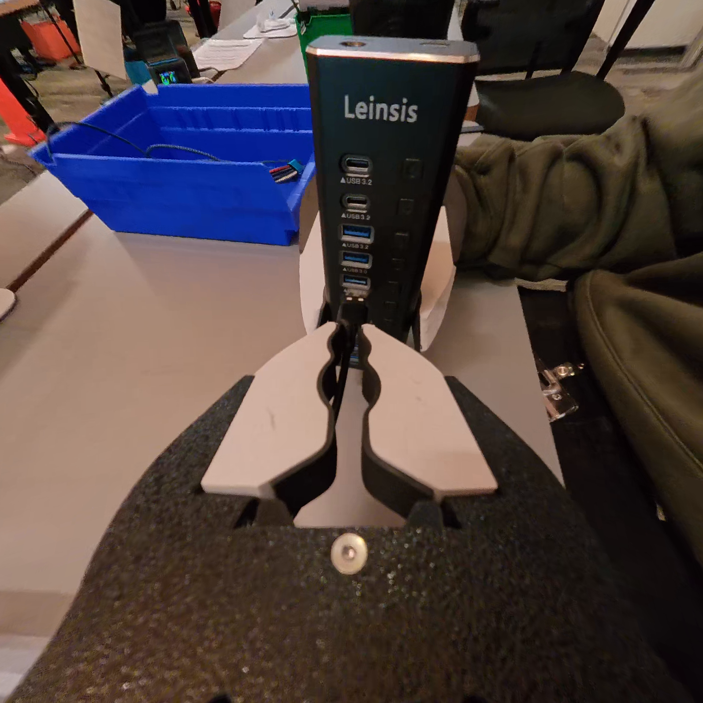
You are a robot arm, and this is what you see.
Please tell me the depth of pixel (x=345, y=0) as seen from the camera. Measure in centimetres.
Approximately 53.3 centimetres.
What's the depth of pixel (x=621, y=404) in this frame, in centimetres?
About 22.7 centimetres.
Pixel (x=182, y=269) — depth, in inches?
Approximately 14.3 inches.
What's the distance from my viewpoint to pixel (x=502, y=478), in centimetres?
It's 6.5 centimetres away.
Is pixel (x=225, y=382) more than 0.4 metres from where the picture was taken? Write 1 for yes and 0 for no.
0
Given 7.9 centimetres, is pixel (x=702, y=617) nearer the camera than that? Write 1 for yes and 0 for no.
0
